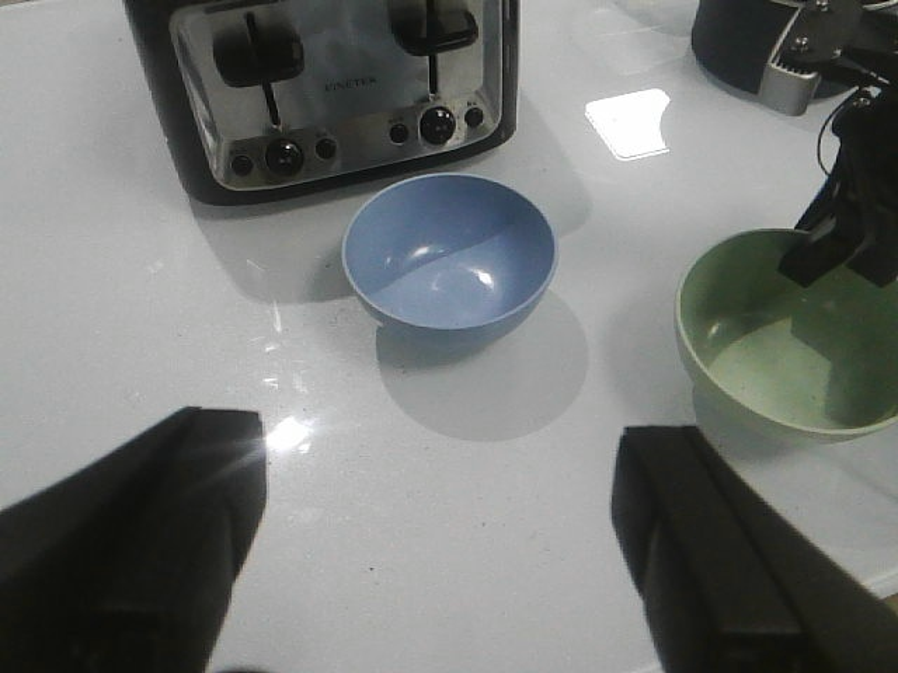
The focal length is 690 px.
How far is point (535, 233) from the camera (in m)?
0.451
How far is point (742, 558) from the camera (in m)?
0.078
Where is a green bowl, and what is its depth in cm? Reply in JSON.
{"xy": [796, 361], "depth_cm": 42.6}
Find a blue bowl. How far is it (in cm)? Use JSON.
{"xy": [451, 255], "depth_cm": 49.1}
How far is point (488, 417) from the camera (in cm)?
41.6
